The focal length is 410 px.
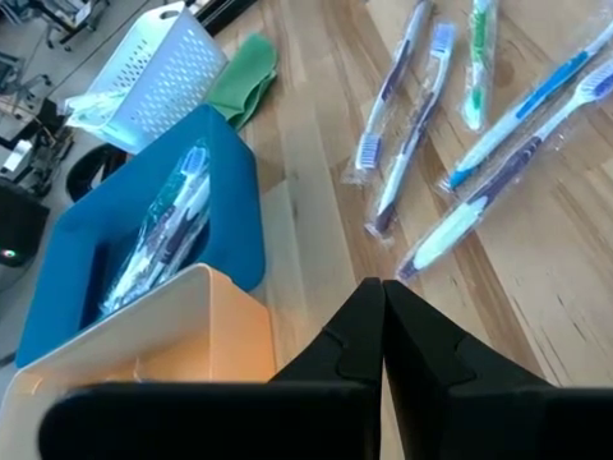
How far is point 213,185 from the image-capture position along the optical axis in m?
0.336

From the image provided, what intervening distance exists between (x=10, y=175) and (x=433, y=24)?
14.156 ft

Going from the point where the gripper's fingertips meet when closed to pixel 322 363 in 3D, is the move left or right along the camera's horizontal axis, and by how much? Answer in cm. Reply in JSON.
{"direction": "left", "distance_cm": 1.8}

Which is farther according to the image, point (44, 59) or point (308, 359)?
point (44, 59)

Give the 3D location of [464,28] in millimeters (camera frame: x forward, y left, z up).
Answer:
(332, -131, 167)

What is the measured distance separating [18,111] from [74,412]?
5050 mm

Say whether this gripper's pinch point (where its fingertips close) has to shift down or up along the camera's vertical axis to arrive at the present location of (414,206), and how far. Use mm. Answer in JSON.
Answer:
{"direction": "up", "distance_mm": 37}

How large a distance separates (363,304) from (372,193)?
235 millimetres

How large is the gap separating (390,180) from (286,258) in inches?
4.17

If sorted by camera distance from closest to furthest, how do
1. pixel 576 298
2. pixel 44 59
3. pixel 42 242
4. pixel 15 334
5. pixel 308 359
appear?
pixel 308 359 → pixel 576 298 → pixel 15 334 → pixel 42 242 → pixel 44 59

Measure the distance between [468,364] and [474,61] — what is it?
11.98 inches

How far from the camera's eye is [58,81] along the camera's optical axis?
16.406 ft

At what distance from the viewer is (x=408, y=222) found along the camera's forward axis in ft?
0.930

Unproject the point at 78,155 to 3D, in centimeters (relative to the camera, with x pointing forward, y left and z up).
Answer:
(366.5, 191.7, 63.1)

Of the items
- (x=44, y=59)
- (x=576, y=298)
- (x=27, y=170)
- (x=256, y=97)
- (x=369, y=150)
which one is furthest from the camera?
(x=44, y=59)

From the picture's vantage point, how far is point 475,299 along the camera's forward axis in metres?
0.231

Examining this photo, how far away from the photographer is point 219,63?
0.565 m

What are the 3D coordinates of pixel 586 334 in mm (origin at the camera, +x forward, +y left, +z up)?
(189, -137, -51)

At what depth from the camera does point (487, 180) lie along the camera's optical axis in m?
0.254

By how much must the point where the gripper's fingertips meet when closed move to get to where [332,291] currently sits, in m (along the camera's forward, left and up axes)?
(0.190, 0.001, -0.025)

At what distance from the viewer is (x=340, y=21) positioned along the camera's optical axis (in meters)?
0.456

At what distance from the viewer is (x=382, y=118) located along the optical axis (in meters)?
0.345

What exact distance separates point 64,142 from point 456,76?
4.333 meters

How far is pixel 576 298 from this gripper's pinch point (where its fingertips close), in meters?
0.149

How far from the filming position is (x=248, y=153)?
420mm

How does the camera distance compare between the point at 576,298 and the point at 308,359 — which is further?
the point at 576,298

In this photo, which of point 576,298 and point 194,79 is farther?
point 194,79
